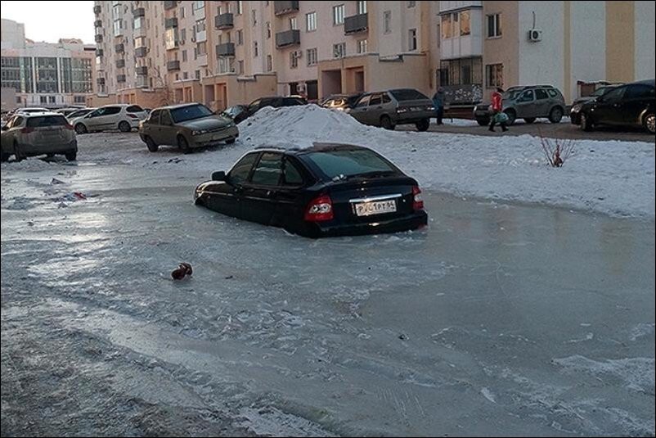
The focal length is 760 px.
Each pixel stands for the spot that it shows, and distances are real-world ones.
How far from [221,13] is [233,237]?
8.61 metres

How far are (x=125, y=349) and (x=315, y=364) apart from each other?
4.52 ft

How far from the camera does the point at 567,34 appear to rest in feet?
17.4

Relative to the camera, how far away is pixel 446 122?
61.1 feet

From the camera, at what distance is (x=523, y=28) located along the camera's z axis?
18.9 ft

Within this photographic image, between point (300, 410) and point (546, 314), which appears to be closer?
point (300, 410)

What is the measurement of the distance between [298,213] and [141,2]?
709 inches

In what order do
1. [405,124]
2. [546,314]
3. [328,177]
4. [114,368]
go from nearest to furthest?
[114,368]
[546,314]
[328,177]
[405,124]

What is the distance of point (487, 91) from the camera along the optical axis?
945 cm

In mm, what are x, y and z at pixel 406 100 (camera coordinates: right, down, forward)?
(2726, -4097, 26422)

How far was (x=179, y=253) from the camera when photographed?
8953mm

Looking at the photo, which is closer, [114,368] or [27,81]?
[27,81]

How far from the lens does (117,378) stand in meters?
4.80

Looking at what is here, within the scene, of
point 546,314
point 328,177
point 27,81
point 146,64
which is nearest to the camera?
point 27,81

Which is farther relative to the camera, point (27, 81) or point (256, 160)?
point (256, 160)

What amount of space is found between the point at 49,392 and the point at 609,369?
3.47 metres

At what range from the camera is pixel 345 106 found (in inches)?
1122

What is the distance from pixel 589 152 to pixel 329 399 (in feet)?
16.5

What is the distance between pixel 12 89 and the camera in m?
2.81

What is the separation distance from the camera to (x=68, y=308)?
650cm

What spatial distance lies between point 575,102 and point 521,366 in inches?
180

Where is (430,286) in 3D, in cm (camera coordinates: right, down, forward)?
(97, 64, 720)

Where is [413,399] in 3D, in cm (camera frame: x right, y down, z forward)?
(50, 105, 448)
